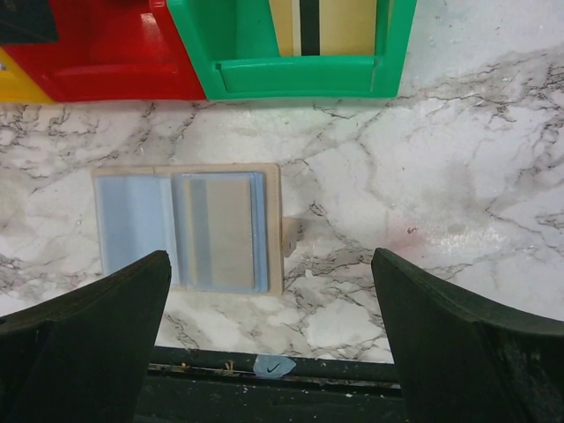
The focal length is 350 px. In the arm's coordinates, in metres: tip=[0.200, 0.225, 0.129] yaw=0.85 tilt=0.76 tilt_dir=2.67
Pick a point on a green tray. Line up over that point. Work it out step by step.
Green tray: at (227, 35)
Where the gripper would land: (311, 218)
Offset right in the picture ≈ -0.049 m
Offset up in the picture ≈ 0.124 m
Picture right, in the arm's axes = (cos(yaw), sin(yaw)) = (cos(0.85), sin(0.85)) = (0.660, 0.751)
Picture up, in the arm's axes = (-sin(yaw), cos(yaw)) = (-0.751, 0.660)
Move = offset right · picture right + offset up · picture up = -0.049 · (0.660, 0.751) + 0.124 · (-0.751, 0.660) = (-0.125, 0.045) m
New position = tip + move = (0.200, 0.225) + (-0.125, 0.045) = (0.075, 0.270) m
Length of the move = √((-0.125)² + 0.045²) = 0.133 m
Lined up already (within 0.02 m)? 0.133 ≥ 0.02, so no
